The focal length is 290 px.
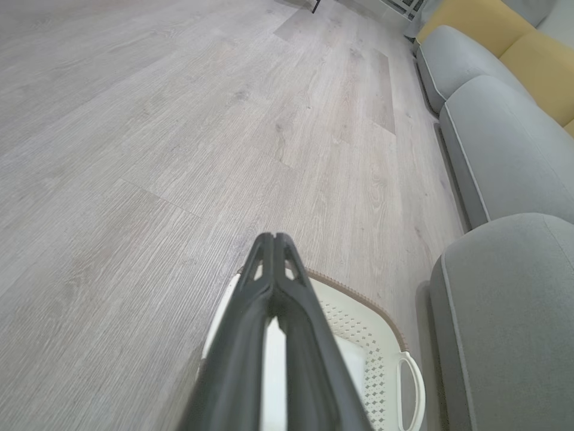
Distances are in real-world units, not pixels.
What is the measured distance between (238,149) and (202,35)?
2.088 feet

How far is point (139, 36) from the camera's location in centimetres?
92.0

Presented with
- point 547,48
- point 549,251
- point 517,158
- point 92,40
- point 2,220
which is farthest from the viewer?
point 547,48

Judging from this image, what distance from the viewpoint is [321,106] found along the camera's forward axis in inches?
47.03

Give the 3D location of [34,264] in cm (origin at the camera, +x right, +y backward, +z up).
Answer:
(-39.5, -44.1, -7.7)

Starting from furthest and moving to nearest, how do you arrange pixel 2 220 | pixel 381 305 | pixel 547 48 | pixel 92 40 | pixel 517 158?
1. pixel 547 48
2. pixel 517 158
3. pixel 92 40
4. pixel 381 305
5. pixel 2 220

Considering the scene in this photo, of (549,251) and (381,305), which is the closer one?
(549,251)

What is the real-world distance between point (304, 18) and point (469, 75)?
3.503 ft

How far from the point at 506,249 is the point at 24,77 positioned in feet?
3.656

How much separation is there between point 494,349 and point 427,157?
3.390 feet

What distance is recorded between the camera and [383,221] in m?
0.912

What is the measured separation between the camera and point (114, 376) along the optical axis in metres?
0.408

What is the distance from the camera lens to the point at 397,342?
1.556ft

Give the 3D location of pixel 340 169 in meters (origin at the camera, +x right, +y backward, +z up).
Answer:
(0.177, -0.977, 0.156)

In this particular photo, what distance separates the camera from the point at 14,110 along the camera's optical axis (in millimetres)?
573

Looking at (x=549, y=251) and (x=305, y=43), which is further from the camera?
(x=305, y=43)

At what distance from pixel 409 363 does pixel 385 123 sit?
1.190 metres

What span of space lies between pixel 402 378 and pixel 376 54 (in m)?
2.208

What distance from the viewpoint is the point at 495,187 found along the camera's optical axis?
1016 millimetres

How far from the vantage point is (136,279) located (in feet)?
1.628

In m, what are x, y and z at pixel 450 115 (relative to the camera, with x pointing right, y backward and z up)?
(0.859, -1.521, 0.529)

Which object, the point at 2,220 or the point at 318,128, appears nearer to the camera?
the point at 2,220

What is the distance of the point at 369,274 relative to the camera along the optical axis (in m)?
0.751
